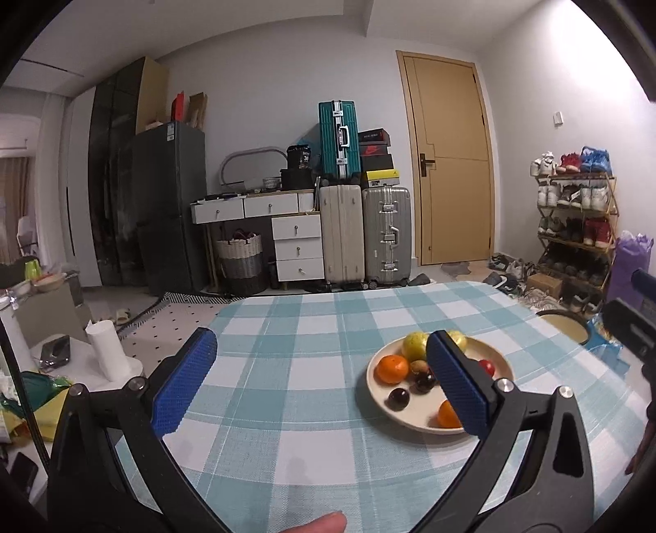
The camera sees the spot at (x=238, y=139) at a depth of 81.2 in.
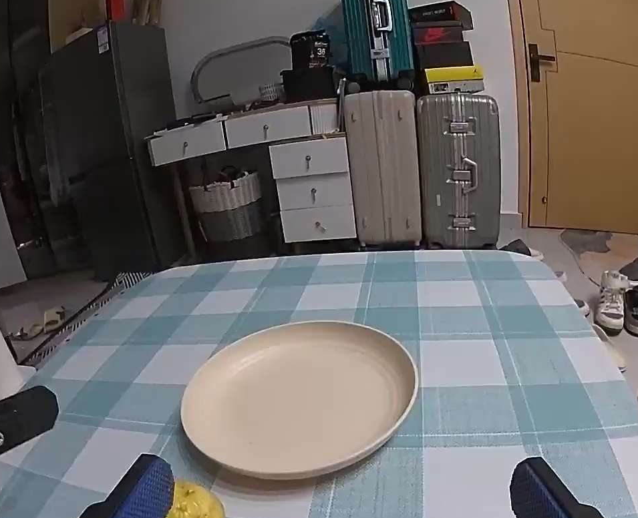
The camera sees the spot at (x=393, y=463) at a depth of 10.1 in.
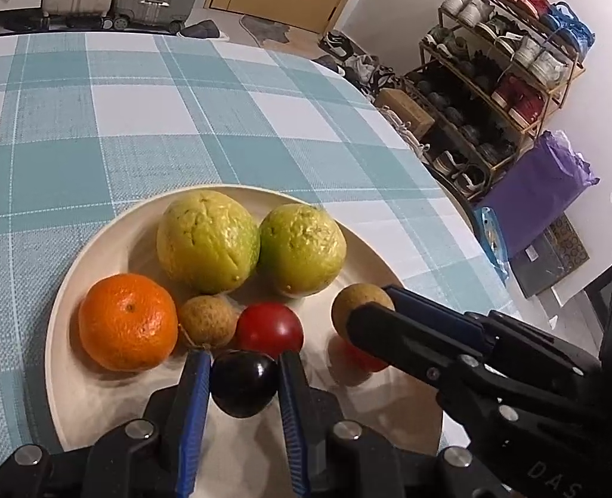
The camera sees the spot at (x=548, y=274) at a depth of 53.6 in.
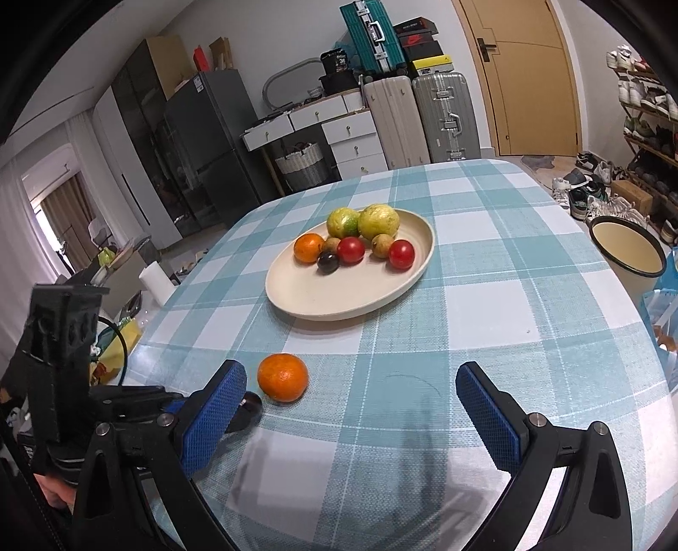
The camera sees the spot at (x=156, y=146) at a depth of 68.8 in.
